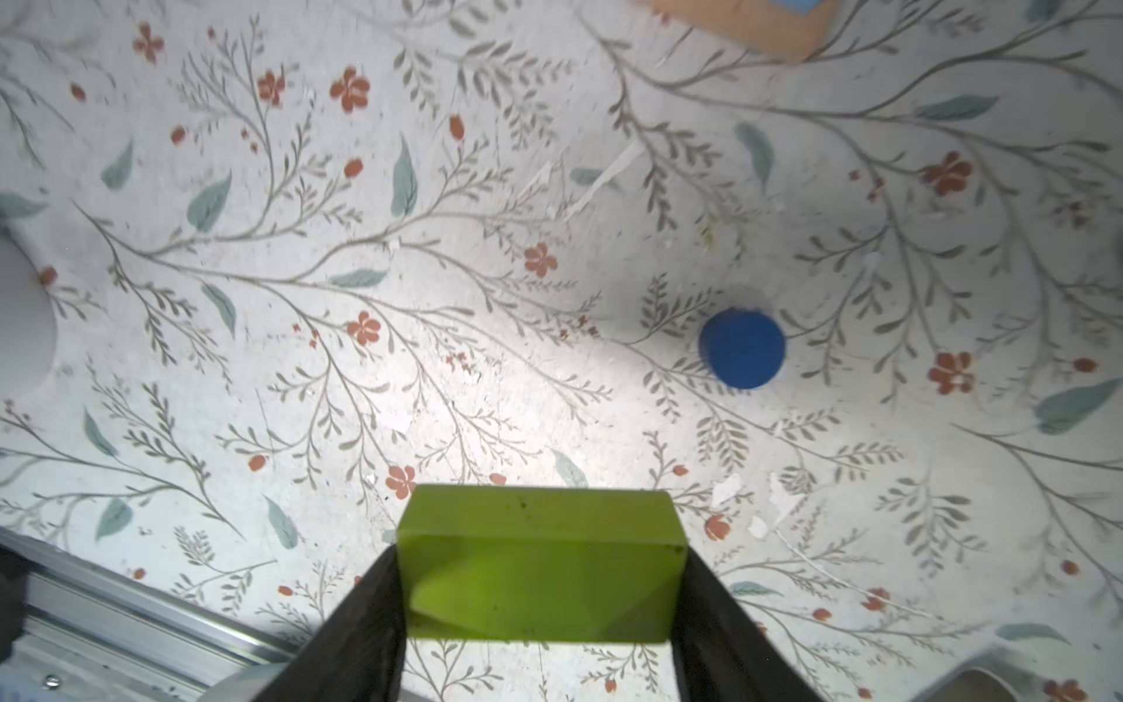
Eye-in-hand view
For the blue cylinder, the width is 3 cm.
The nearer to the camera, of the lime bar and the table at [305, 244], is the lime bar.
